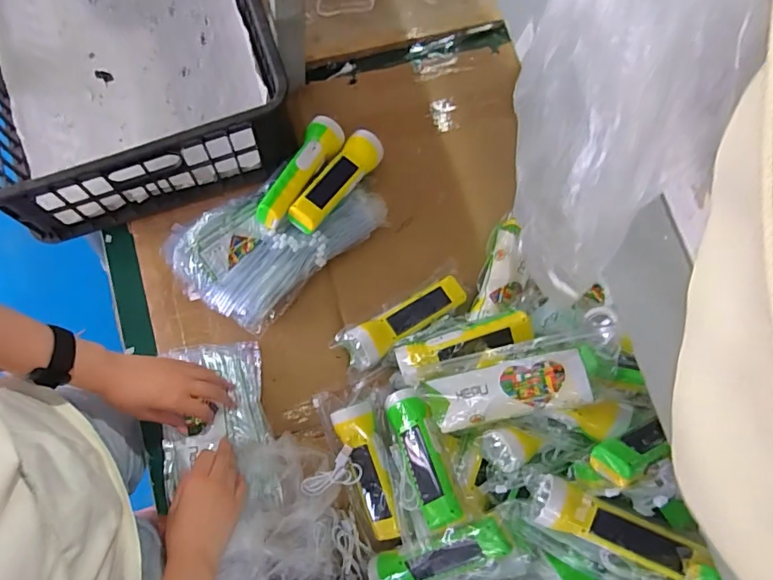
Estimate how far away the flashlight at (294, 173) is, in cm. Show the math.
Opposite edges: (336, 122), (257, 221)
Physical size ≈ 16.8 cm
Size in the image = √((336 - 257)² + (221 - 122)²) = 127 px
Focal length ≈ 480 px
Depth = focal length · physical size / size in the image = 480 · 16.8 / 127 = 63.5 cm
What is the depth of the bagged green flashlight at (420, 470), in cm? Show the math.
Opposite edges: (397, 390), (447, 528)
Physical size ≈ 17.5 cm
Size in the image = √((447 - 397)² + (528 - 390)²) = 147 px
Depth = focal length · physical size / size in the image = 480 · 17.5 / 147 = 57.1 cm
